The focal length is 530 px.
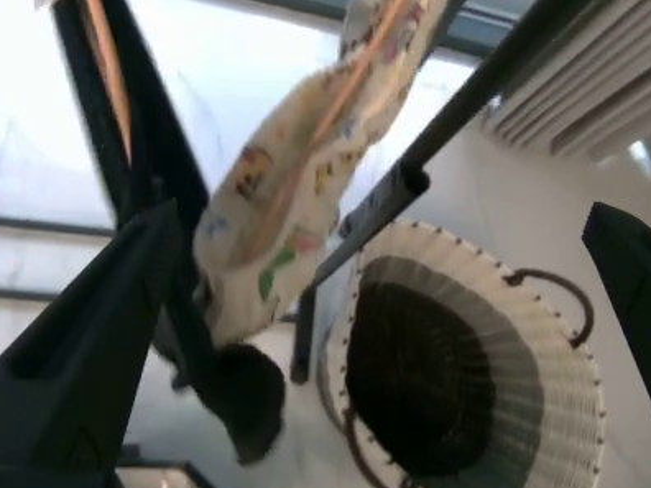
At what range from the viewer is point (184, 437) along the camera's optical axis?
1.085 metres

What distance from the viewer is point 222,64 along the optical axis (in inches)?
48.70

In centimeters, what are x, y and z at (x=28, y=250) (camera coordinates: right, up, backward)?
(-60.4, -1.3, -109.3)

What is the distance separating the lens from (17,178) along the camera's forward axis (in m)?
1.109

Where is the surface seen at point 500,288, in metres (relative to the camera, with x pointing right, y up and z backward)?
(0.276, -0.069, -0.836)

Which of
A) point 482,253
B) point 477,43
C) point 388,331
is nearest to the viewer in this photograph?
point 482,253

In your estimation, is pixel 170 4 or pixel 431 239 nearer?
pixel 431 239

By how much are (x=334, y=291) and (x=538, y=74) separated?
0.634 meters

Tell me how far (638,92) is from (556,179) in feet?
1.031

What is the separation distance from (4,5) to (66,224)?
52.3cm

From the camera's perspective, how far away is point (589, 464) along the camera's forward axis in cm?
76.6

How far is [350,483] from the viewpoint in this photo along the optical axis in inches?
44.15

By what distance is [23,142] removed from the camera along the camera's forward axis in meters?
1.124

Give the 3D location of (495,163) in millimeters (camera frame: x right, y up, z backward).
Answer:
(422, 201, -1307)

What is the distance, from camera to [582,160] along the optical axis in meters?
1.358

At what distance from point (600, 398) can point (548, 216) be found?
0.630 m

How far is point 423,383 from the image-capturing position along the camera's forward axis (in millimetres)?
1135

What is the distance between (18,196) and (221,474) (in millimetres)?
702

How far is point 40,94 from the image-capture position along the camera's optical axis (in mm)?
1147

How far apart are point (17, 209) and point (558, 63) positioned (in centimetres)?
113.7

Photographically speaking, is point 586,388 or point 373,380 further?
point 373,380

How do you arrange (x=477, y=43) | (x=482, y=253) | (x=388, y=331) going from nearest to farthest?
(x=482, y=253), (x=388, y=331), (x=477, y=43)
